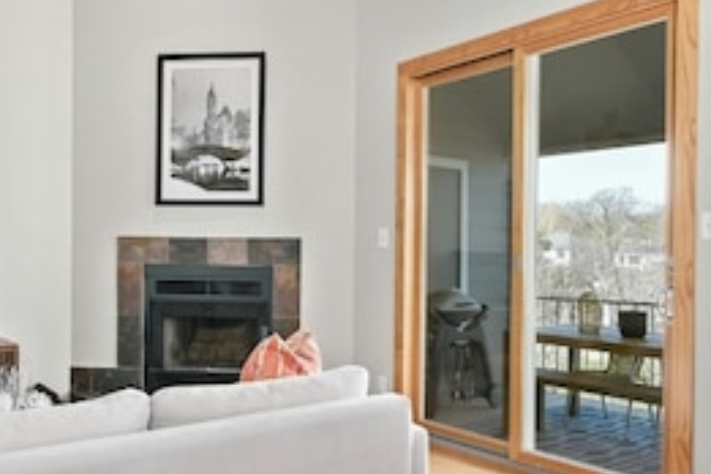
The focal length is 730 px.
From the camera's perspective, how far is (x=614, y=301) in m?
3.79

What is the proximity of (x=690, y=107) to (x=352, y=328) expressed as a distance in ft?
9.15

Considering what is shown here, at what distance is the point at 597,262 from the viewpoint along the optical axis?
152 inches

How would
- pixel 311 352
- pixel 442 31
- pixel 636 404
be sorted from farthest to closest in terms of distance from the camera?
1. pixel 442 31
2. pixel 636 404
3. pixel 311 352

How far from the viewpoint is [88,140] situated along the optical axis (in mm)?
4998

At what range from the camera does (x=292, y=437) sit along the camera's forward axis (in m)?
2.14

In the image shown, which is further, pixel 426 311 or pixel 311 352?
pixel 426 311

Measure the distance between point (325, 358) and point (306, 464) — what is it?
10.4ft

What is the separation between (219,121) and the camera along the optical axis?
17.0 feet

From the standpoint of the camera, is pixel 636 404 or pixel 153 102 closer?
pixel 636 404

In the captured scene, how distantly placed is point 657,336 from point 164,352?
10.6ft

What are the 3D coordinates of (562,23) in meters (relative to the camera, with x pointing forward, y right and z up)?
(3.91, 1.07, 1.11)

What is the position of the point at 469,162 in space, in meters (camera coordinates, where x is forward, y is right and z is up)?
(4.64, 0.71, 0.46)

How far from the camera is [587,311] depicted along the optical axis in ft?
12.9

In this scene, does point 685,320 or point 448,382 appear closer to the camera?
point 685,320

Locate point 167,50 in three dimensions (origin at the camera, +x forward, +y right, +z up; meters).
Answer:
(5.16, -1.34, 1.31)

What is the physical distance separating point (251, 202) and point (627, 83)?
261 cm

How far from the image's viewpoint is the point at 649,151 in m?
3.65

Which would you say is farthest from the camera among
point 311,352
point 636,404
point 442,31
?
point 442,31

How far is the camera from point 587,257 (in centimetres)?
393

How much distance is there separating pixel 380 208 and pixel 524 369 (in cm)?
157

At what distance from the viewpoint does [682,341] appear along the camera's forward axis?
11.0ft

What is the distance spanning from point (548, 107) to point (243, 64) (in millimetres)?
2217
